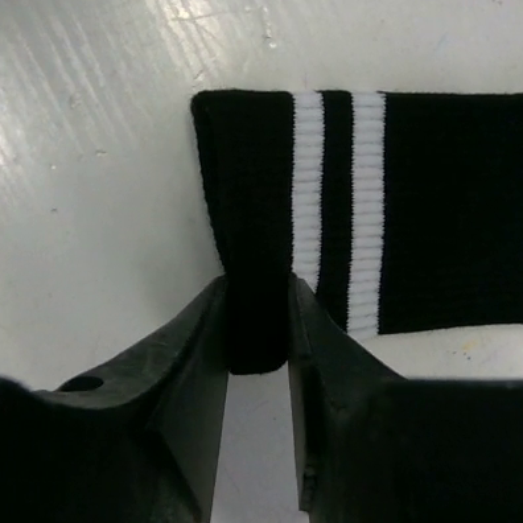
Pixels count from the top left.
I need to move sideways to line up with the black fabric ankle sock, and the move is 0.05m right.
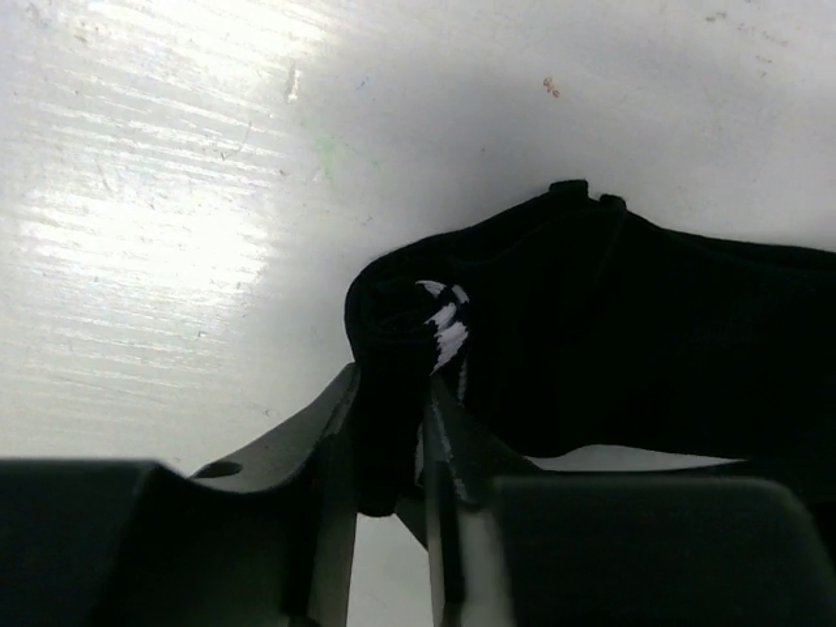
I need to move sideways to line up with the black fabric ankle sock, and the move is 0.06m right.
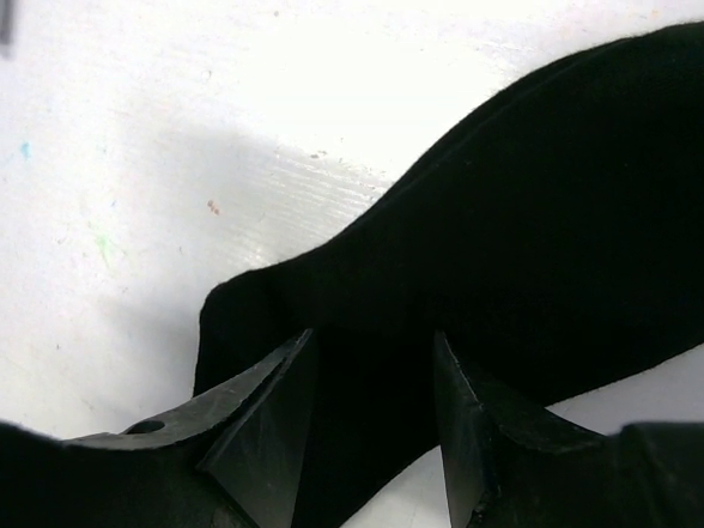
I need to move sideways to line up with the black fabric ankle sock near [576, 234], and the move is 0.06m right.
